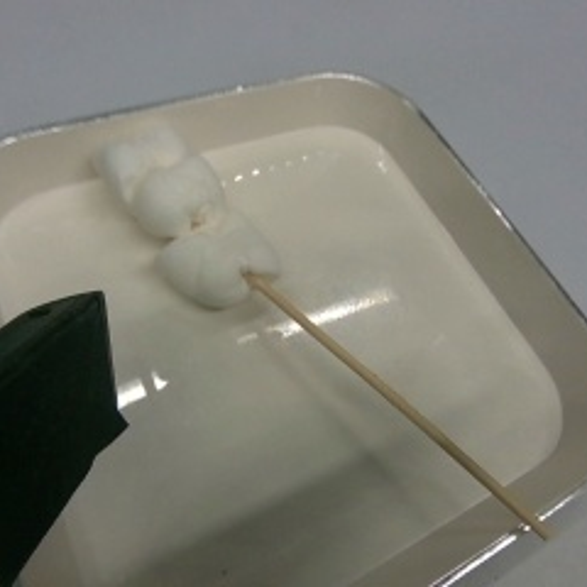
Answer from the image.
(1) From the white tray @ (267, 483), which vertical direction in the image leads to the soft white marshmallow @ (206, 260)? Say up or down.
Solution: Up.
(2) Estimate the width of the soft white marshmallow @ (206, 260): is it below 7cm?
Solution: Yes.
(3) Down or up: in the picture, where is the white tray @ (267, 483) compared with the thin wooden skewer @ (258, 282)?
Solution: Down.
